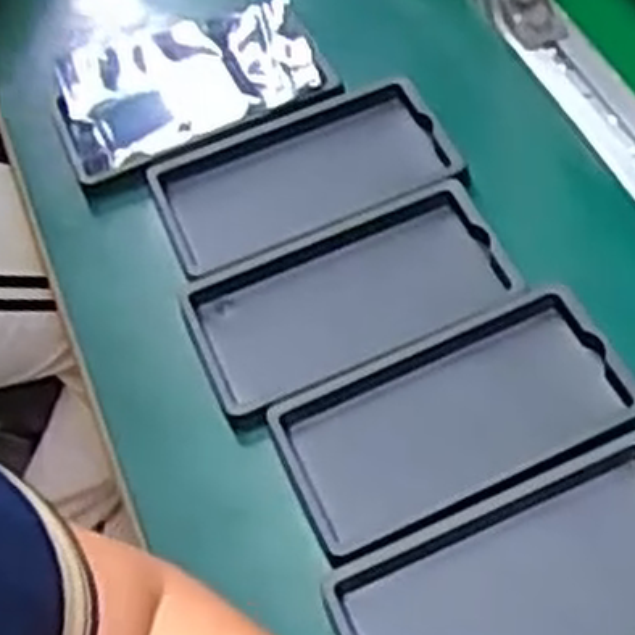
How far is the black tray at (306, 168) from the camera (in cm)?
68.2
